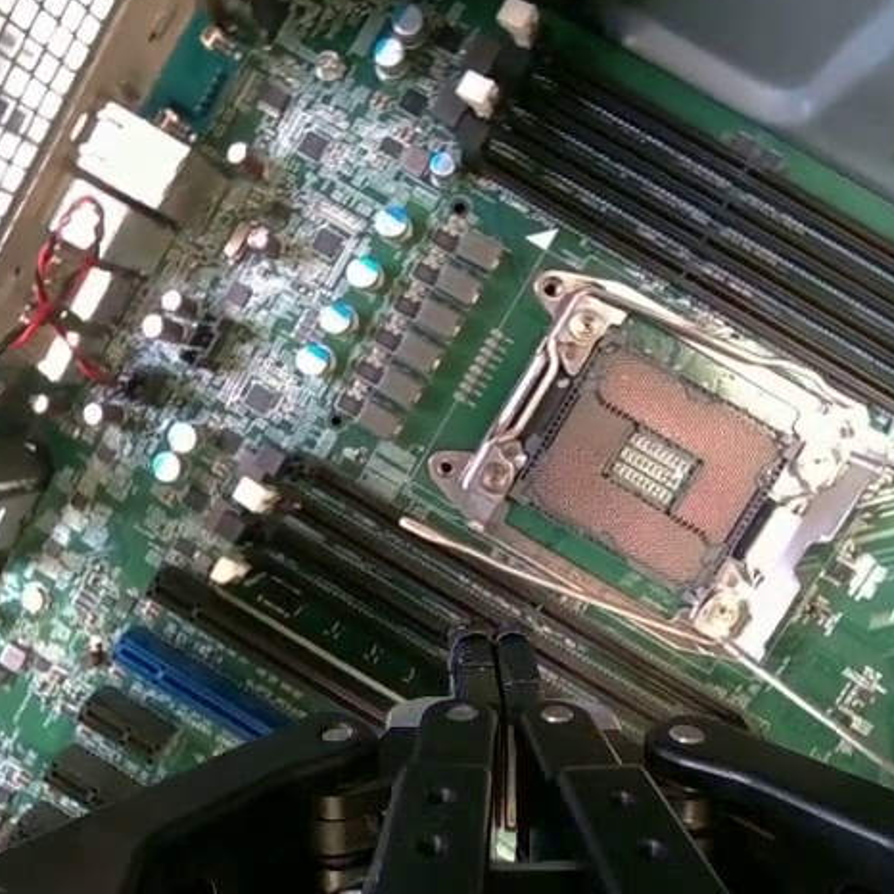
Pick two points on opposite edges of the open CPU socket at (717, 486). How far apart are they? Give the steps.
Real size ≈ 8.7 cm
Edges: (514, 387), (828, 540)
Apparent size = sqrt((828 - 514)^2 + (540 - 387)^2) = 349 px
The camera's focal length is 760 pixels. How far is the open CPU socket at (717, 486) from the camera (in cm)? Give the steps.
Depth = focal length * real size / apparent size = 760 * 8.7 / 349 = 18.9 cm
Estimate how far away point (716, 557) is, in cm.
19.9
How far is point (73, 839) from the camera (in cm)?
7.8
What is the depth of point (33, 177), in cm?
17.3
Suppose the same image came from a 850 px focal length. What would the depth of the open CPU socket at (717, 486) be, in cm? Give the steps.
Depth = focal length * real size / apparent size = 850 * 8.7 / 349 = 21.2 cm
